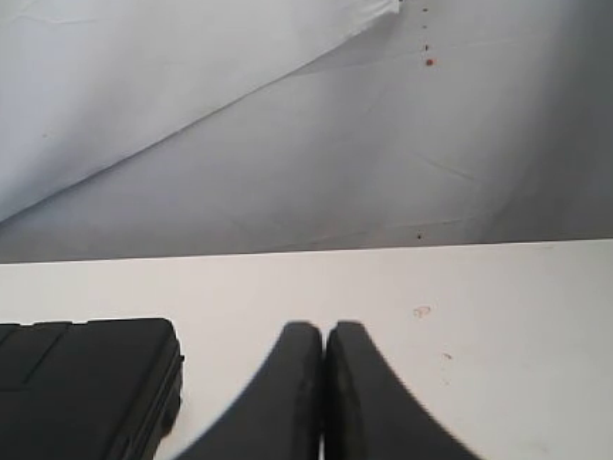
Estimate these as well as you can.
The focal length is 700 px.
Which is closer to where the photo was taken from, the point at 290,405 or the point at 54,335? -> That's the point at 290,405.
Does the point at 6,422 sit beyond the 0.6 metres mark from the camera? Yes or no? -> no
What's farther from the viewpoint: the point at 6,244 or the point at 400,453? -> The point at 6,244 is further.
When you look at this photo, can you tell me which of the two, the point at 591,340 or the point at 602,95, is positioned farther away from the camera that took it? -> The point at 602,95 is the farther one.
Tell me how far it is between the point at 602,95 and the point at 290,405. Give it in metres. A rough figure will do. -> Around 0.91 metres.
